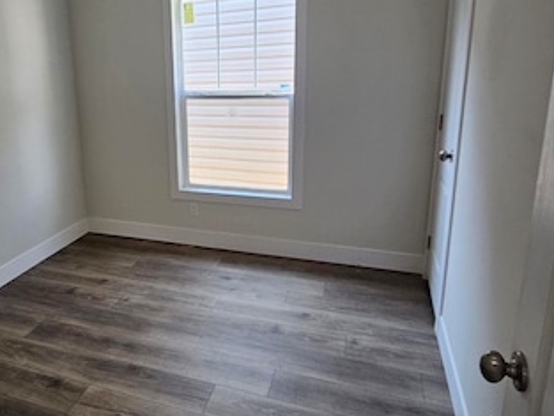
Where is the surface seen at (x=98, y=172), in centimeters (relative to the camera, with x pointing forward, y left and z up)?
(366, 156, 31)

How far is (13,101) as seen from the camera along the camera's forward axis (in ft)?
9.01

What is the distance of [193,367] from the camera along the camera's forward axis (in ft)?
7.54

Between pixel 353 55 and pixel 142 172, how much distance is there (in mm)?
1829

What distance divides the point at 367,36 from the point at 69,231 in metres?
2.72

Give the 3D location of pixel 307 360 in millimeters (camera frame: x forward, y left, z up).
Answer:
(2439, -113, -752)

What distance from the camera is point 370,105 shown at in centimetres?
312

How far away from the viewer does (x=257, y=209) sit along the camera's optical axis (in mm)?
3522

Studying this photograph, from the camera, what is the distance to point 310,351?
2.51 metres

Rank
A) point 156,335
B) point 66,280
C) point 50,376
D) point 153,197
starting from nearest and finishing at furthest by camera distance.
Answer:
point 50,376 → point 156,335 → point 66,280 → point 153,197

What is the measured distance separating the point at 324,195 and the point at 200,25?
5.04 ft

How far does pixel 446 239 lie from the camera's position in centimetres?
267

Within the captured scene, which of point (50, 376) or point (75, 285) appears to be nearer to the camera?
point (50, 376)

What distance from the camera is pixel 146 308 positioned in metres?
2.76

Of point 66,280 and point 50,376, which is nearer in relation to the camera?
point 50,376

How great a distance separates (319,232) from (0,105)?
242cm

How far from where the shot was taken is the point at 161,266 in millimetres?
3310

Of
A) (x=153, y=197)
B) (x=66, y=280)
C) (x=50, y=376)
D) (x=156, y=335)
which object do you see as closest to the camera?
(x=50, y=376)

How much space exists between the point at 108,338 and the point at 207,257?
1181mm

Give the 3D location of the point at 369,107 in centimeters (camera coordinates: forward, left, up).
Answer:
(313, -56, 68)

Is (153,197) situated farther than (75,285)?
Yes

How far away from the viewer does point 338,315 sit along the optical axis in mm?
2850

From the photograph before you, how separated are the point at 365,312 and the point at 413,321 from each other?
25cm
